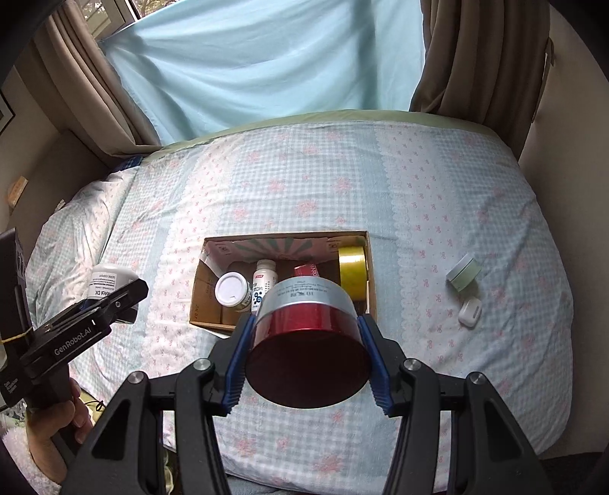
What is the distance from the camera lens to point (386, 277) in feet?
1.46

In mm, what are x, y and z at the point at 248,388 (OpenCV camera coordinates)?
(-110, 244, 392)

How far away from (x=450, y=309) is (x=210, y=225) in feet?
1.96

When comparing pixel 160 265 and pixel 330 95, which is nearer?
pixel 160 265

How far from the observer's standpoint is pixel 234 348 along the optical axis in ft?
0.27

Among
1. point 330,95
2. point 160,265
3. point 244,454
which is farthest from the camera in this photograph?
point 330,95

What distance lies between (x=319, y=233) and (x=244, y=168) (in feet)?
1.28

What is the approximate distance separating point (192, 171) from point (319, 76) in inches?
24.50

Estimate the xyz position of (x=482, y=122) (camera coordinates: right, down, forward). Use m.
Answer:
(0.680, -0.531, 0.582)

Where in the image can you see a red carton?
(308, 271)

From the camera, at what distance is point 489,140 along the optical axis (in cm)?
51.6

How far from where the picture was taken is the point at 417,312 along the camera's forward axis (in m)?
0.40

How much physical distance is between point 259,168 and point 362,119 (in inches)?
14.41

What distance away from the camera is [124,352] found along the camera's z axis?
469 mm

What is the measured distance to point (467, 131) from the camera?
53.7cm

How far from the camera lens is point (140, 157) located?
2.733ft

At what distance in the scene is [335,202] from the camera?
1.727 ft

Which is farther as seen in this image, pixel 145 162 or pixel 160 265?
pixel 145 162
